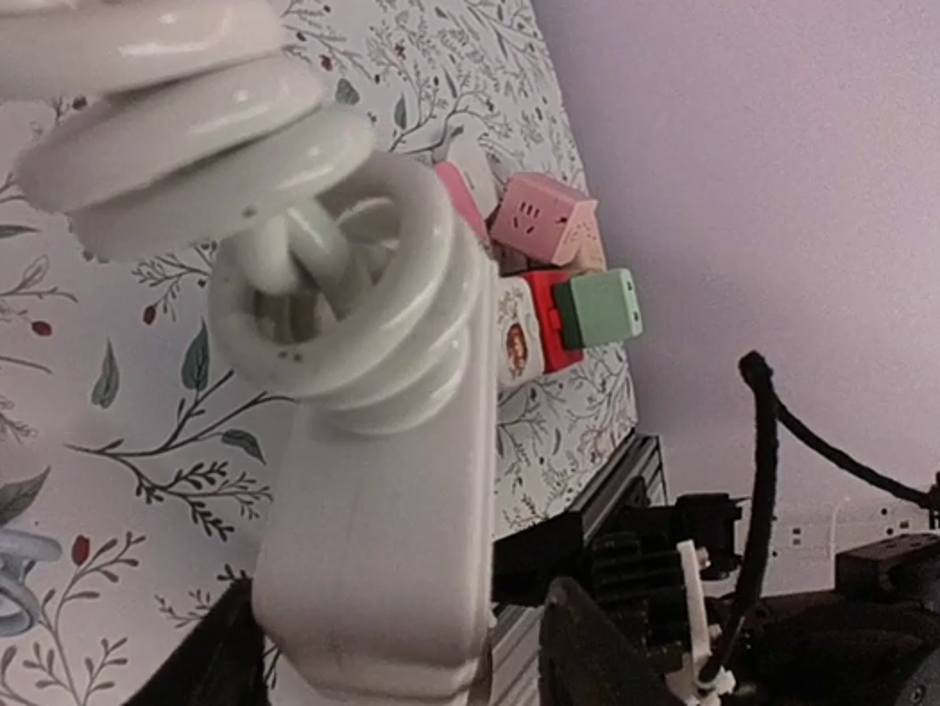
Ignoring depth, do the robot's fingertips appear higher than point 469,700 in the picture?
Yes.
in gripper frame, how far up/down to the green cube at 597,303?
63 mm down.
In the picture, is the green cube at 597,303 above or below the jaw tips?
Above.
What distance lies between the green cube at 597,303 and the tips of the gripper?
About 285 mm.
